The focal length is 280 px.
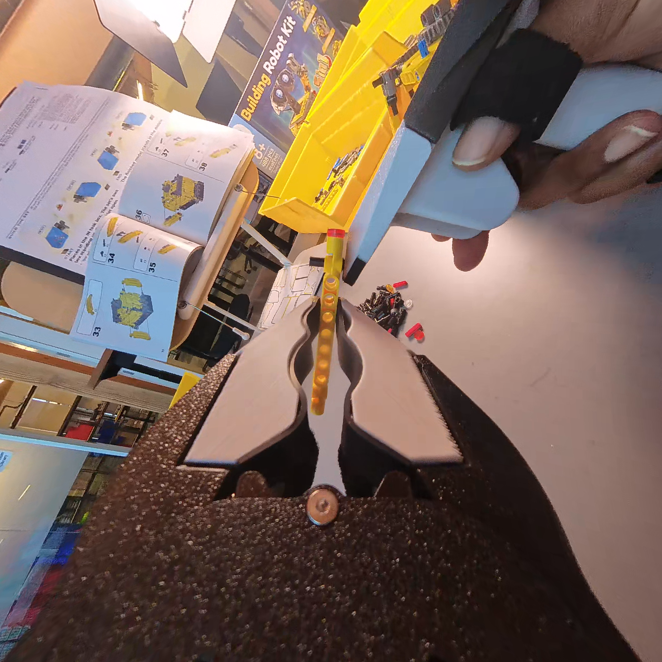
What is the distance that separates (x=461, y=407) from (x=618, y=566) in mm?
111

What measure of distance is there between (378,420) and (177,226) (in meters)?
0.418

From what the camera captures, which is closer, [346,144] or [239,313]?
[346,144]

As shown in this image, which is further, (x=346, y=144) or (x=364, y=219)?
(x=346, y=144)

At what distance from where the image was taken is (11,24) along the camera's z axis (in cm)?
233.8

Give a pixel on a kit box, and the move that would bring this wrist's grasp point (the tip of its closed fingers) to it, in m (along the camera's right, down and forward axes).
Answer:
(286, 71), offset (-0.089, -0.504, 0.403)

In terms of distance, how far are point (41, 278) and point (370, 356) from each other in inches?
18.67

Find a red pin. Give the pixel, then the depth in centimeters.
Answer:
[335,233], 12.8 centimeters

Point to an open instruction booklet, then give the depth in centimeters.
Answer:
(118,214), 37.7 centimeters

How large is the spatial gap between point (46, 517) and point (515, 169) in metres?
4.873

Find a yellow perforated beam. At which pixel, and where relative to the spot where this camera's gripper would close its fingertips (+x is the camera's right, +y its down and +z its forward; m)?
(323, 353), offset (-0.003, 0.025, -0.019)

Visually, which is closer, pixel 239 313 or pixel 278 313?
pixel 278 313

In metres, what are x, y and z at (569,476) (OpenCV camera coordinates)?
(0.113, 0.069, 0.132)

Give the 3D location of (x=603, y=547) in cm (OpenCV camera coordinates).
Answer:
(11.3, 9.0, 11.5)

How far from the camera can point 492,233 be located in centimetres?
22.1

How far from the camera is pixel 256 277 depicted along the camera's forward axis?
13.488ft

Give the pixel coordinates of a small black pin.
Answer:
[315,260]

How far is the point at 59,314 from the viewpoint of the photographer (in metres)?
0.356

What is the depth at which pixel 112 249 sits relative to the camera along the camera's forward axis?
0.352 meters

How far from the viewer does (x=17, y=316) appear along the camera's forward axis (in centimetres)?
278.5

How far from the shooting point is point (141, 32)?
447 millimetres

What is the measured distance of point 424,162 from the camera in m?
0.107
